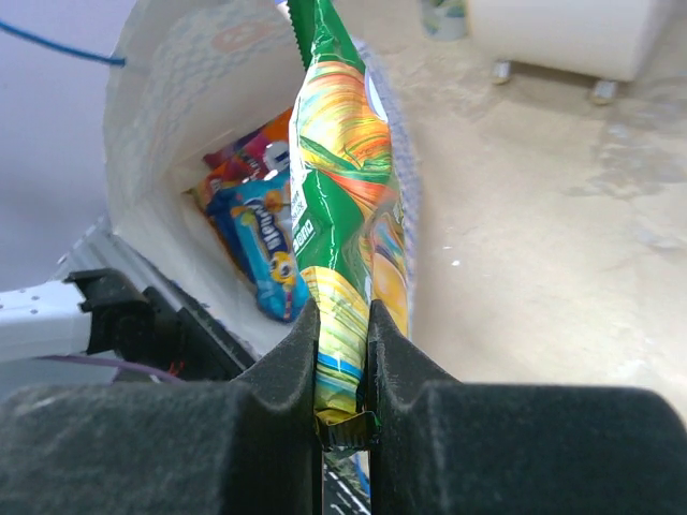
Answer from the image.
depth check: the point at (x=30, y=162) beyond the point at (x=541, y=46)? True or false? True.
Give the depth of the point at (x=449, y=361) relative to the camera. It's 43.2 centimetres away.
Give me the depth of the point at (x=322, y=75). Looks like 12.8 centimetres.
between the point at (x=370, y=246) and the point at (x=530, y=348) which is further from camera Farther: the point at (x=530, y=348)
8 centimetres: is the point at (x=174, y=394) farther than that from the camera? True or false? False.
What's the as-the-crow-flies distance from the point at (x=322, y=75) to the point at (x=30, y=162)? They're about 65.0 centimetres apart.
